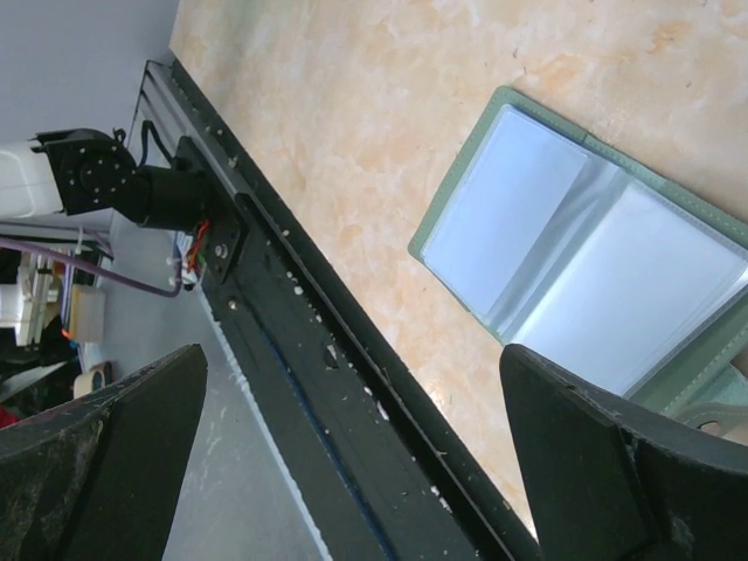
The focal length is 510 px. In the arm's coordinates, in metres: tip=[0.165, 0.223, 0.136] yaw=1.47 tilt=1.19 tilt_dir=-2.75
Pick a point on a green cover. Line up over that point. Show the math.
Green cover: pixel (687, 374)
Spot straight below the gripper: (563, 346)
Error right in the picture ~ 0.056 m
Error up in the picture ~ -0.008 m
Picture right, in the arm's axes = (cos(yaw), sin(yaw)) = (cos(1.47), sin(1.47)) = (0.101, 0.995)
Picture up, in the arm's axes = (-sin(yaw), cos(yaw)) = (-0.995, 0.101)
Move = error right * picture right + error up * picture up = 0.056 * (0.101, 0.995) + (-0.008) * (-0.995, 0.101) = (0.014, 0.055) m
New position = tip + move = (0.165, 0.223) + (0.014, 0.055) = (0.179, 0.278) m
Distance to move = sqrt(0.014**2 + 0.055**2) = 0.057 m
Lined up before the move (within 0.02 m)? 0.057 >= 0.02, so no
